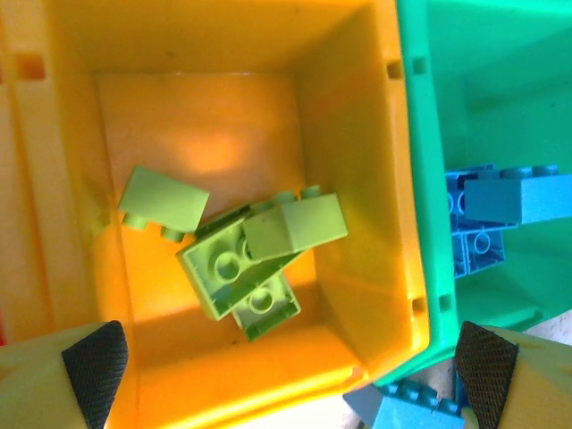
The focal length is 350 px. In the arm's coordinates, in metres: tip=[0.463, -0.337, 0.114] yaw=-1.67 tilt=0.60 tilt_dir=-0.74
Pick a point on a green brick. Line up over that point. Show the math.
Green brick: at (157, 198)
Going straight down, the gripper lands at: (234, 288)
Offset right in the picture ~ -0.032 m
Offset up in the picture ~ 0.040 m
Picture right, in the arm's axes = (cos(yaw), sin(yaw)) = (cos(-1.67), sin(-1.67)) = (-0.099, -0.995)
Picture up, in the arm's axes = (-sin(yaw), cos(yaw)) = (0.995, -0.099)
Move = offset right * picture right + offset up * picture up = -0.032 * (-0.099, -0.995) + 0.040 * (0.995, -0.099) = (0.043, 0.028) m
Target = tip + move = (0.463, -0.337) + (0.043, 0.028) = (0.506, -0.309) m
Length of the move = sqrt(0.043**2 + 0.028**2) = 0.051 m
Lined up before moving (within 0.02 m)? 0.051 >= 0.02, so no
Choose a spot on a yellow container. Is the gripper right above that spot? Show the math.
Yellow container: at (248, 100)
Going straight down, the gripper lands at: (234, 288)
Offset right in the picture ~ 0.013 m
Offset up in the picture ~ 0.093 m
Picture right, in the arm's axes = (cos(yaw), sin(yaw)) = (cos(-1.67), sin(-1.67)) = (-0.099, -0.995)
Picture up, in the arm's axes = (-sin(yaw), cos(yaw)) = (0.995, -0.099)
Move = offset right * picture right + offset up * picture up = 0.013 * (-0.099, -0.995) + 0.093 * (0.995, -0.099) = (0.091, -0.022) m
Target = tip + move = (0.463, -0.337) + (0.091, -0.022) = (0.554, -0.359) m
Length of the move = sqrt(0.091**2 + (-0.022)**2) = 0.094 m
Lined up (within 0.02 m)? 0.094 >= 0.02, so no
